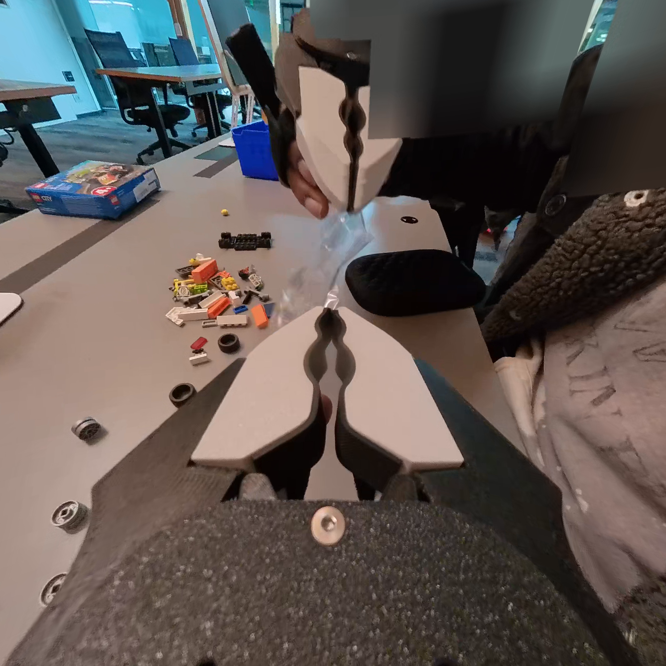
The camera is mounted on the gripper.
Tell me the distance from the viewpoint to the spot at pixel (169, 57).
464.9cm
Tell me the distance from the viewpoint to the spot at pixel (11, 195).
225.7cm
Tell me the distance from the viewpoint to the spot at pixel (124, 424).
23.1cm
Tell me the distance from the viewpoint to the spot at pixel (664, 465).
15.5cm
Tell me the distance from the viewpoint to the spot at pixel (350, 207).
14.8cm
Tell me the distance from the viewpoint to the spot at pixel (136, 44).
455.6cm
